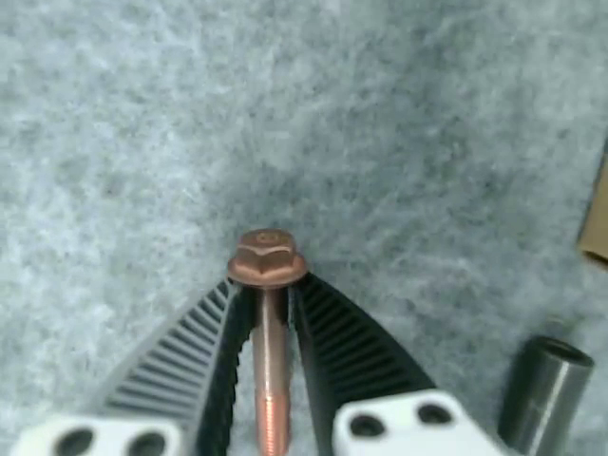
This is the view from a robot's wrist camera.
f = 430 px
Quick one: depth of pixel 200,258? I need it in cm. 12.7 centimeters
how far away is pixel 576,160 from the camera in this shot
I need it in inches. 4.9 inches
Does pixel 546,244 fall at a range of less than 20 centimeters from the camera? yep
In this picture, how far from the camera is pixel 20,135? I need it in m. 0.116 meters
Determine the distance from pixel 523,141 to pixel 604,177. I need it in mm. 25 millimeters
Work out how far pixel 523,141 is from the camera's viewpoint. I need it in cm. 12.2 centimeters
